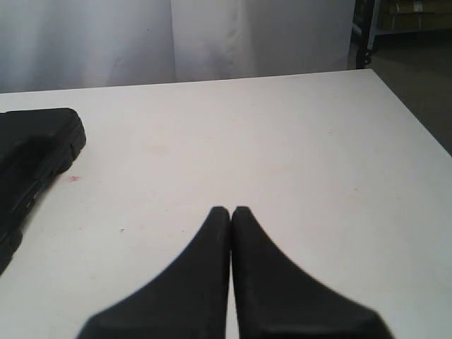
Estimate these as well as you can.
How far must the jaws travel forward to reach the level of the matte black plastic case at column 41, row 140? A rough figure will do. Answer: 31 centimeters
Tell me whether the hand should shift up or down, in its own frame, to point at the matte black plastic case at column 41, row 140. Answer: down
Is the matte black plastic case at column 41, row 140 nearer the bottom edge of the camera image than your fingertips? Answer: no
